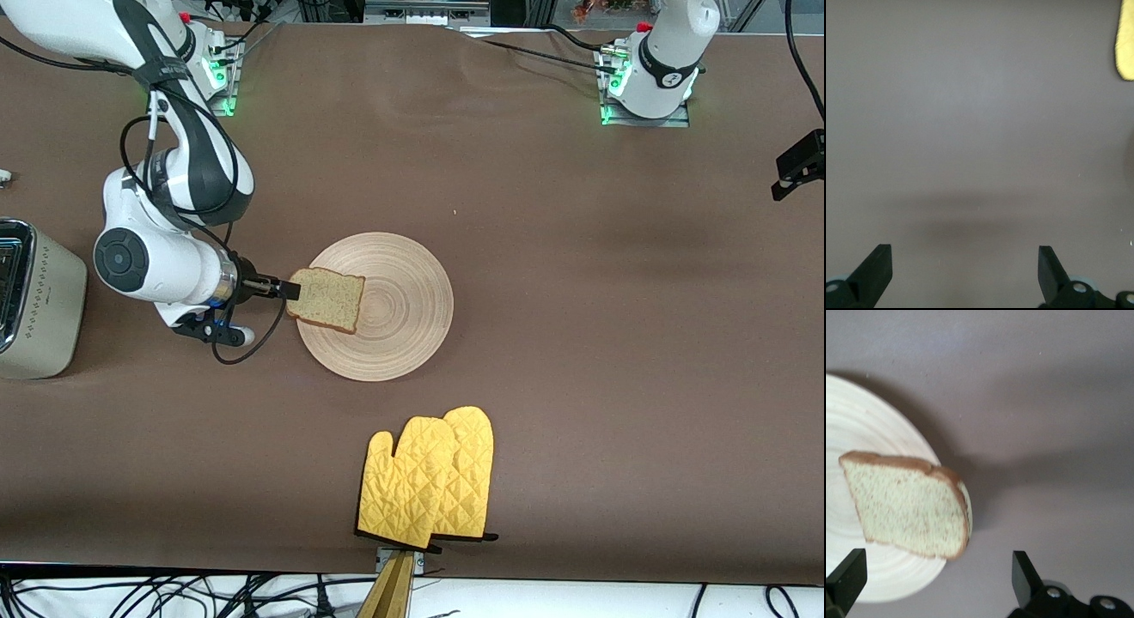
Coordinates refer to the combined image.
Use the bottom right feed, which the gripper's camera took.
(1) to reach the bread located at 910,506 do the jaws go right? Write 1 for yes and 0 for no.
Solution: 0
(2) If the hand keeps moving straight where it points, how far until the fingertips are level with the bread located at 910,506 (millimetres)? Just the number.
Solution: 84
